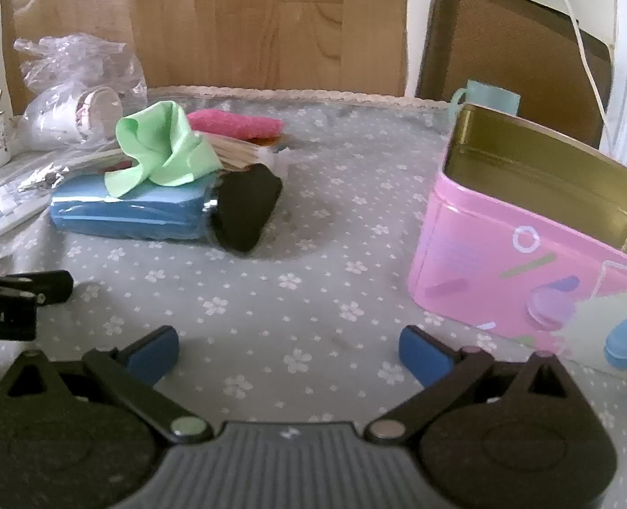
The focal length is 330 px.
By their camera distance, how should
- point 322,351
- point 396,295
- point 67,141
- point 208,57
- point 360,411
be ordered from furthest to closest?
point 208,57 → point 67,141 → point 396,295 → point 322,351 → point 360,411

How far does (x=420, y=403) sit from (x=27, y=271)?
0.733 ft

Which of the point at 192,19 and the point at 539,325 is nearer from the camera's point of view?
the point at 539,325

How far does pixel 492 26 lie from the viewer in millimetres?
332

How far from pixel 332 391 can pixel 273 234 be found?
0.372ft

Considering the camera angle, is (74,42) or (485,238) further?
(74,42)

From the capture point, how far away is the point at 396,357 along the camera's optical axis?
0.143 metres

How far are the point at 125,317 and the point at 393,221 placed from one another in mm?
182

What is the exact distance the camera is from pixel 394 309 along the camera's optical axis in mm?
166

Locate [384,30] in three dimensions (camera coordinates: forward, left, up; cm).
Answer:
(37.9, -10.3, 30.3)

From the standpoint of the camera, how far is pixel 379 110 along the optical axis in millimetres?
442

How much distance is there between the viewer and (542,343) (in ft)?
0.458

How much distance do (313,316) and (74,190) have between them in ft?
0.605

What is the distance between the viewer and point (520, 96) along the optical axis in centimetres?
34.8

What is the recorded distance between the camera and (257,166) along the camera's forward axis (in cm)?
20.3

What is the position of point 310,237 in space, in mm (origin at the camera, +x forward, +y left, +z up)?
(213, 2, 11)

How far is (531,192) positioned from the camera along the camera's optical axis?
306 millimetres
